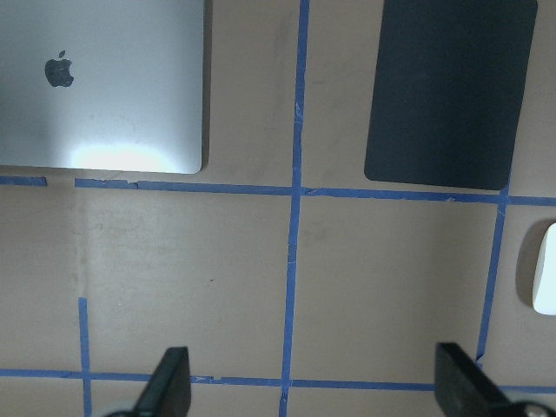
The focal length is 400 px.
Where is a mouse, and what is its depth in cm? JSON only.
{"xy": [541, 301], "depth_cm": 47.2}
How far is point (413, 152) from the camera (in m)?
0.451
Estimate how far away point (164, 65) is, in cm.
42.7
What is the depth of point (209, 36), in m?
0.427
